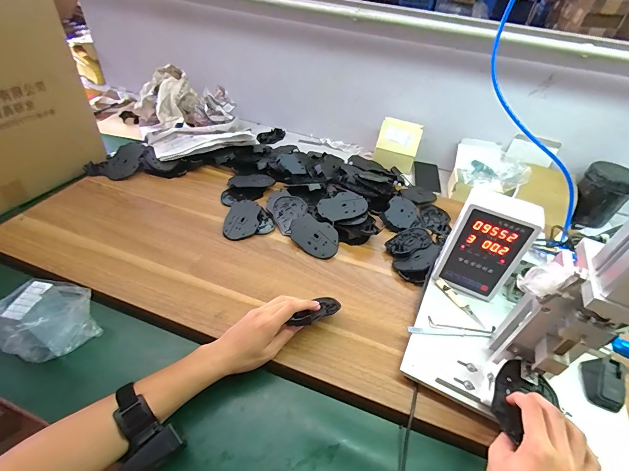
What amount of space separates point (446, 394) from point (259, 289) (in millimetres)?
340

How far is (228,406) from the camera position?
0.464 meters

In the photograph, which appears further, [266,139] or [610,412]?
[266,139]

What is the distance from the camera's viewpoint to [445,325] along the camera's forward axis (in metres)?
0.536

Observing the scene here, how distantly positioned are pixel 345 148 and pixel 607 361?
84.6 cm

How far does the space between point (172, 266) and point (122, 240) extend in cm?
12.5

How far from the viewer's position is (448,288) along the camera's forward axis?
1.933 feet

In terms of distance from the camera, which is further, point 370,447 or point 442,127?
point 442,127

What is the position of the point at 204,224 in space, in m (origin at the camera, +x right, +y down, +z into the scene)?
(-0.235, -0.023, 0.688)

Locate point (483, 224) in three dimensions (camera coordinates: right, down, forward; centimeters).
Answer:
(27.0, -1.8, 51.4)

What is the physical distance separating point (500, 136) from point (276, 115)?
1.061 meters

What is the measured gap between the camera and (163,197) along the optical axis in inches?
29.56

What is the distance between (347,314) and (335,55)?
1.070 meters

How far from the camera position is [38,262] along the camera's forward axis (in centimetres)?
57.3

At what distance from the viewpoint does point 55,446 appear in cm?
36.9

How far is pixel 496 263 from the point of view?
1.760ft

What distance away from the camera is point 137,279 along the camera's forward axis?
568 millimetres

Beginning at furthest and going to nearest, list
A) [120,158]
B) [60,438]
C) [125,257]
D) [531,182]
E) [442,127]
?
[442,127], [531,182], [120,158], [125,257], [60,438]

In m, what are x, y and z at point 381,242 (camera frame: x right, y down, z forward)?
(0.150, 0.016, 0.718)

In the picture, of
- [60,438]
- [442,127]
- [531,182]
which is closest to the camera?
[60,438]

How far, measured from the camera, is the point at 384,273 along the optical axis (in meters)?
0.656

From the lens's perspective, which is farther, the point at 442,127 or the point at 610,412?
the point at 442,127

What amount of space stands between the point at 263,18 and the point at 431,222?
0.882 m
